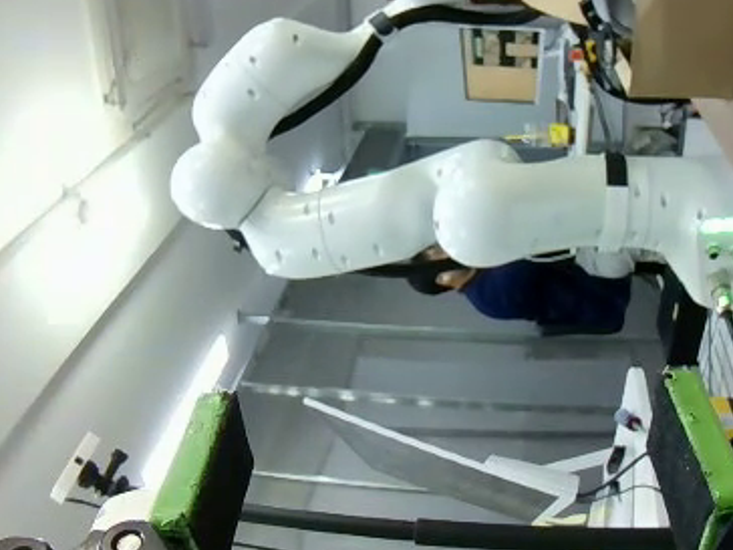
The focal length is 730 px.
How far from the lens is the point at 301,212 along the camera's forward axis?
87.9 centimetres

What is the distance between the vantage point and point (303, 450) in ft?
12.029

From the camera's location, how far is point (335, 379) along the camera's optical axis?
13.347 feet

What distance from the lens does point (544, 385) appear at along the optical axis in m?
3.905

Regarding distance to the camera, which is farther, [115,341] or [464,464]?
[115,341]

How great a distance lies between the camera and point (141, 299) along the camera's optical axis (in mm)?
3120

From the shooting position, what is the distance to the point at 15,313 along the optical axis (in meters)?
2.281

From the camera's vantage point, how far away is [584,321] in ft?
9.972

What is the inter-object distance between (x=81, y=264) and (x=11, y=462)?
0.794 m

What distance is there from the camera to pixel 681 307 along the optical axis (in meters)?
2.130

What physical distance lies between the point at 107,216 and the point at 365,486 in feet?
5.602

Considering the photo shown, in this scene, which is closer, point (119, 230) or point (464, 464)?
point (464, 464)

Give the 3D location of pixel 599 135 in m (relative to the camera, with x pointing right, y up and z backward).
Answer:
(0.787, 0.464, -2.366)

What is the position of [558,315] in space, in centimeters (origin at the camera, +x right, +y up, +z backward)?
(81.3, -17.8, -304.2)

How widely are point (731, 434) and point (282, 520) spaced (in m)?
0.536

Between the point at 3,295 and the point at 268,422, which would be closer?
the point at 3,295

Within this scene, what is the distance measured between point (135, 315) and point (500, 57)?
1.999 m

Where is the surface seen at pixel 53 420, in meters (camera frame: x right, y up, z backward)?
(-1.147, -0.546, -2.503)

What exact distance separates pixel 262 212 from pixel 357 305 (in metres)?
3.635

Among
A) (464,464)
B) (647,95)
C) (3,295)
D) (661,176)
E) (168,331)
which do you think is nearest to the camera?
(647,95)

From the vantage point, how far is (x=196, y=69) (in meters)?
3.518

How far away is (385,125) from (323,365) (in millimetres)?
1888

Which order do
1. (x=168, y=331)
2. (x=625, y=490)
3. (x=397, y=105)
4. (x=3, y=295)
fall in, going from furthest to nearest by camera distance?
(x=397, y=105), (x=168, y=331), (x=3, y=295), (x=625, y=490)
